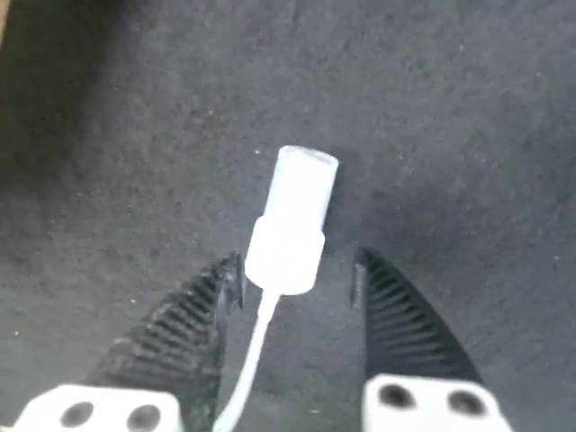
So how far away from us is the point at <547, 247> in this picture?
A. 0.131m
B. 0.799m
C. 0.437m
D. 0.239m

A.

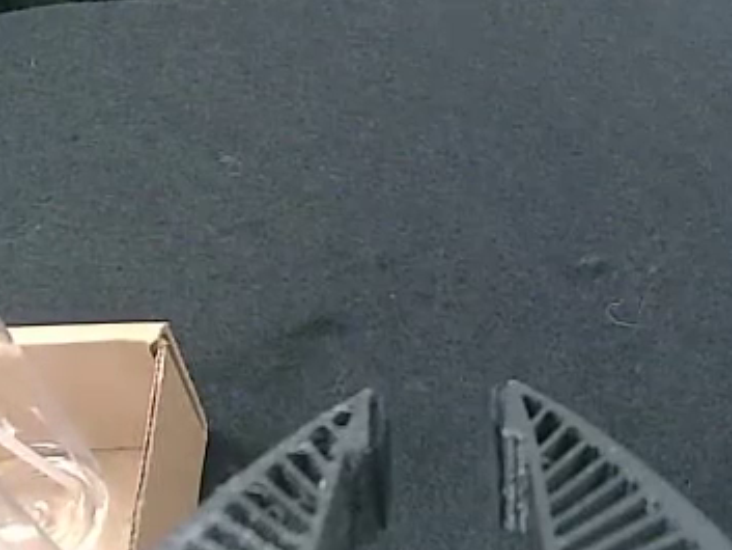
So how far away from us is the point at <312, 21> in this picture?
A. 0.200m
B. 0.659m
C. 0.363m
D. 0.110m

C.

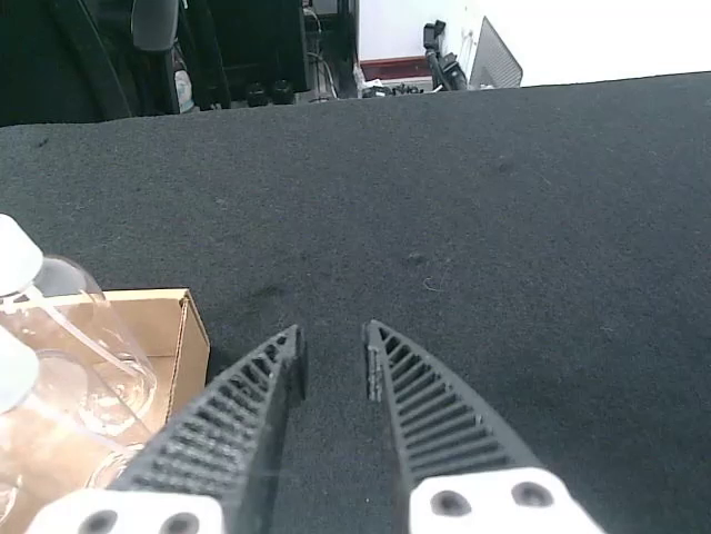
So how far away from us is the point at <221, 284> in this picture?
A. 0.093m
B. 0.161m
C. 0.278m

C.

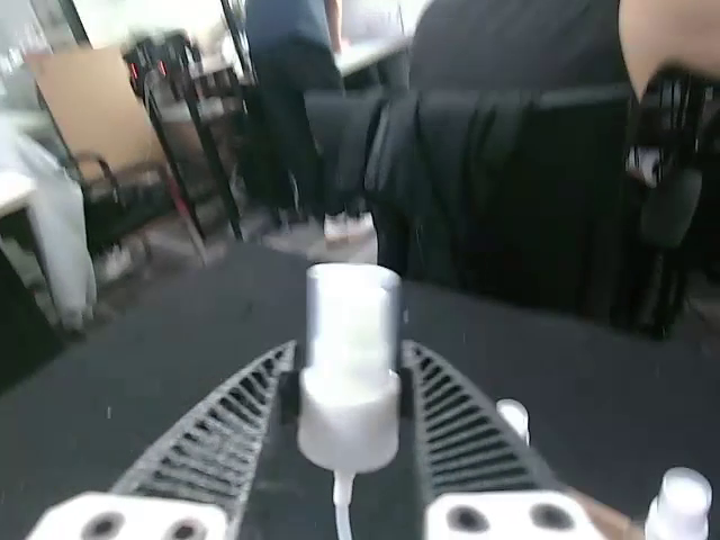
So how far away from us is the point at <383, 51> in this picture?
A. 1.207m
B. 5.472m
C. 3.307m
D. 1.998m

D.

